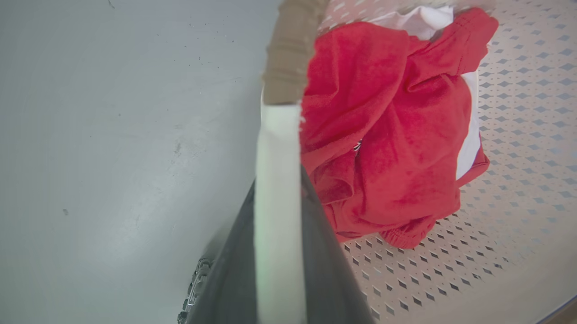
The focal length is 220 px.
The camera is separated from pixel x=435, y=119 by 6.7 inches.
The direct distance between pixel x=395, y=201 and pixel x=435, y=119 works out to 3.0 inches.
From where the picture was taken, pixel x=421, y=148 is about 6.9 inches away.
In camera coordinates, pixel x=395, y=201 has a depth of 7.5 inches.
